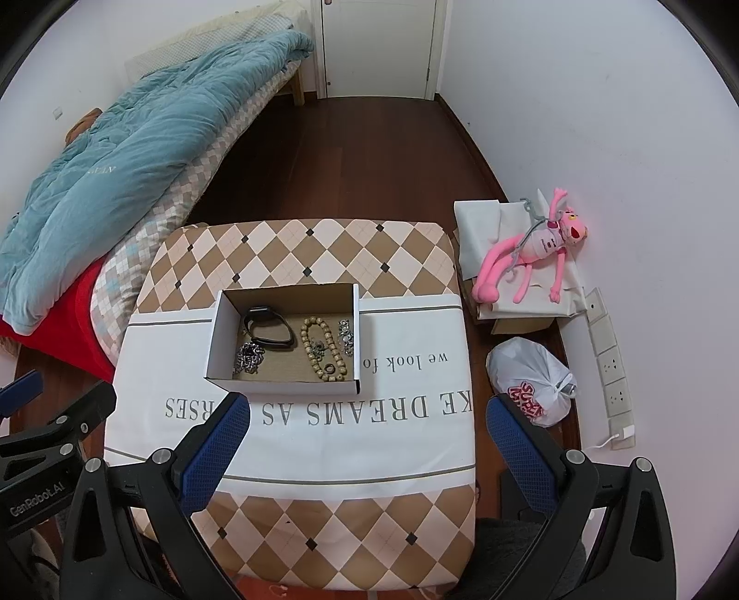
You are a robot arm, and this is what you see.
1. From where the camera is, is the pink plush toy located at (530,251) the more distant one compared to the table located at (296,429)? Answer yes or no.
Yes
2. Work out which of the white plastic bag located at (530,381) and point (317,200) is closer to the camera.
The white plastic bag located at (530,381)
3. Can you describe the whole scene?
A table with a diamond-patterned cover stands on a dark wooden floor, and an open white box on it holds a black band, a string of beads and some silver-coloured jewelry. A bed with a blue quilt is on the left, while a pink plush toy, a tied white plastic bag and a power strip are on the right by the wall. Black grippers with blue pads are at the bottom of the view, and a white door is at the far end of the room.
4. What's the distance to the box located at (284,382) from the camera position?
Around 0.283m
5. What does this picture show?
It shows a bedroom with a covered table in the middle, an open box of bracelets and other jewelry on it, and robot gripper arms reaching in from the bottom.
